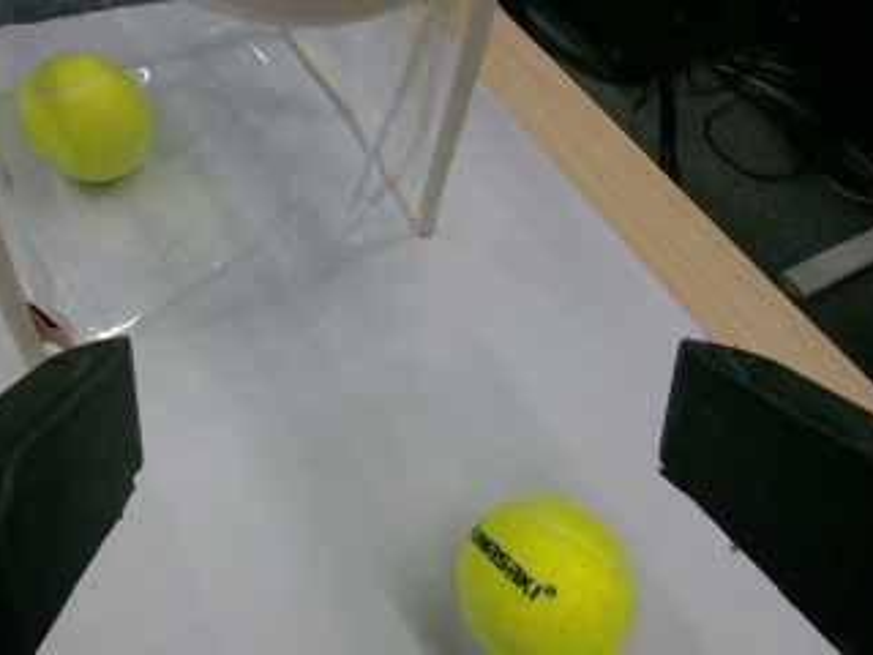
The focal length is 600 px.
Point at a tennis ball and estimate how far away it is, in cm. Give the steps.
Location: (541, 566)
Opposite edges: (456, 575), (628, 575)
Apparent size = 628 - 456 = 172 px
Physical size: about 6.2 cm
Depth = focal length * physical size / apparent size = 600 * 6.2 / 172 = 21.6 cm
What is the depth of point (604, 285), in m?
0.355
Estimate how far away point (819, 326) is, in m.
1.165
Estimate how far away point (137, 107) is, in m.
0.314
